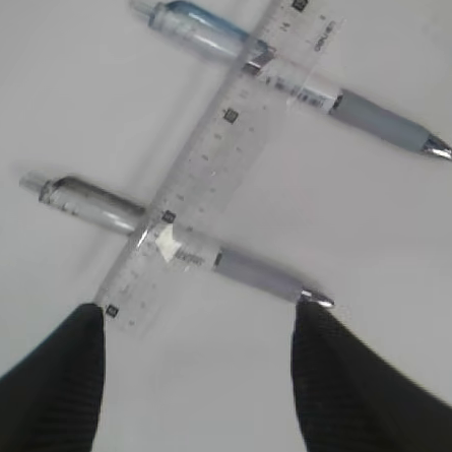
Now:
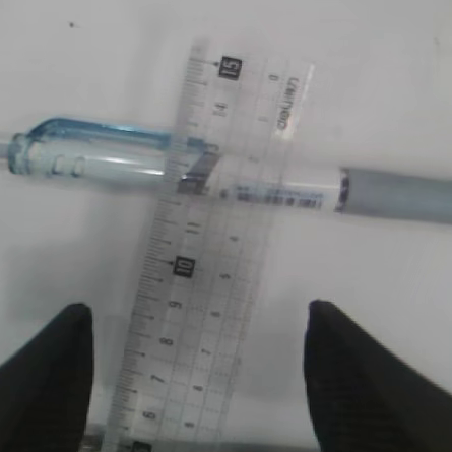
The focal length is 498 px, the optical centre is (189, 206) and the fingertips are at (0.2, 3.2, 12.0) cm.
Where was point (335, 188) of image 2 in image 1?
[333, 99]
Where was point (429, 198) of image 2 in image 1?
[382, 121]
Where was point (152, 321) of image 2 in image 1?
[201, 142]
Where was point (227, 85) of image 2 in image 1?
[293, 13]
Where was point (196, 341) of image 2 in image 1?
[222, 163]
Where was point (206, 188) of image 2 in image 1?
[260, 72]
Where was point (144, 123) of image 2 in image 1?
[236, 20]
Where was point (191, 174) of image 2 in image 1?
[254, 61]
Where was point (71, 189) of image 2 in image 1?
[177, 48]
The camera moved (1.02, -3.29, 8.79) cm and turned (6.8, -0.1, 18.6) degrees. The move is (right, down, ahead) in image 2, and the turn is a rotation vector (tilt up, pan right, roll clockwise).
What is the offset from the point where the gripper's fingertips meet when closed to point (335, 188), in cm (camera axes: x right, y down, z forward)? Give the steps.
Match in image 1: (333, 99)
Lens distortion: small
Corrected for the turn = (333, 99) rotated by (-6.8, 0.1, -18.6) degrees = (299, 119)
Parallax in y = 119 - 188 = -69 px
Pixels from centre = 119 - 206 = -87 px
Depth = (focal length * move down - pixels from centre * move ahead) / parallax = (498 * (-3.29) - (-87) * 8.79) / (-69) = (-1638.42 - (-764.73)) / (-69) = -873.69 / (-69) = 12.7 cm
Right of the camera = (x - centre x) * depth / focal length = (335 - 189) * 12.7 / 498 = 3.7 cm
Down from the camera = (y - centre y) * depth / focal length = (188 - 206) * 12.7 / 498 = -0.5 cm
Offset = (right, down, depth) - fingertips = (3.7, -0.5, 12.7) - (0.2, 3.2, 12.0) = (3.5, -3.7, 0.7) cm
Between the fingers? no
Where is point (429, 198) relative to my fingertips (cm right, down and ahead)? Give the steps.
Match in image 1: (382, 121)
Lens distortion: small
Corrected for the turn = (382, 121) rotated by (-6.8, 0.1, -18.6) degrees = (352, 124)
Parallax in x = 352 - 429 = -77 px
Pixels from centre = 352 - 189 = 163 px
Depth = (focal length * move right - pixels from centre * move ahead) / parallax = (498 * 1.02 - 163 * 8.79) / (-77) = (507.96 - 1432.77) / (-77) = -924.81 / (-77) = 12.0 cm
Right of the camera = (x - centre x) * depth / focal length = (429 - 189) * 12.0 / 498 = 5.8 cm
Down from the camera = (y - centre y) * depth / focal length = (198 - 206) * 12.0 / 498 = -0.2 cm
Offset = (right, down, depth) - fingertips = (5.8, -0.2, 12.0) - (0.2, 3.2, 12.0) = (5.6, -3.4, 0.0) cm
Between the fingers? no
